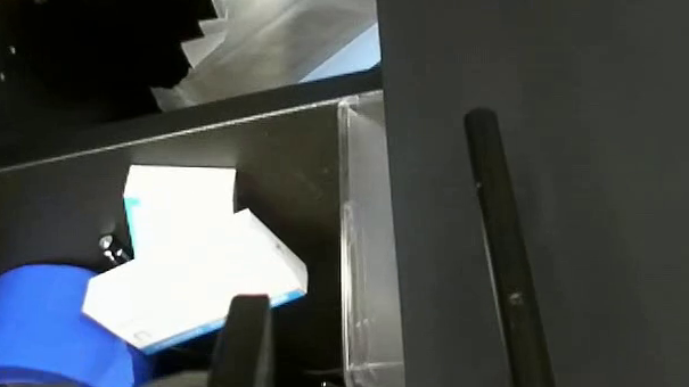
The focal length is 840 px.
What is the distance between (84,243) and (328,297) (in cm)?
14.5

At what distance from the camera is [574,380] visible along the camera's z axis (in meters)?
0.251

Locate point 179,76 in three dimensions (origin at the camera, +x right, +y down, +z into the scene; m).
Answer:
(-0.165, -0.116, 0.846)

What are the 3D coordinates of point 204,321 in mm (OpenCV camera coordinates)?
(-78, 72, 465)

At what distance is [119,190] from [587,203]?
26.2 centimetres

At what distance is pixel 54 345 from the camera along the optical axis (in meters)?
0.460

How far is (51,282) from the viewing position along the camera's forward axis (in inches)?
19.12

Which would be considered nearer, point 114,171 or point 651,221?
point 651,221

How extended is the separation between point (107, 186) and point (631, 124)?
27.3cm

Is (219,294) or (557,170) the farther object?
(219,294)

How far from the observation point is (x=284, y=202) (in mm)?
457

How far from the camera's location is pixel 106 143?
0.440 meters

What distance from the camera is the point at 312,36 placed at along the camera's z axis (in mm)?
753

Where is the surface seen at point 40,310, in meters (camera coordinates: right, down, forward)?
(-0.172, 0.067, 0.473)

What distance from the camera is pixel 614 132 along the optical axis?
0.319m

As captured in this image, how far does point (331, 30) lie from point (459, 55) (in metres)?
0.386

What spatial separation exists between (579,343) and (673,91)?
0.121 metres

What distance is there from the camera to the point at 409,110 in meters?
0.359

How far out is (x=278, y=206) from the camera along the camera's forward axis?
1.507 feet

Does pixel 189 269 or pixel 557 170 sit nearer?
pixel 557 170

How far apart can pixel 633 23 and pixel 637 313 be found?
15.0 cm
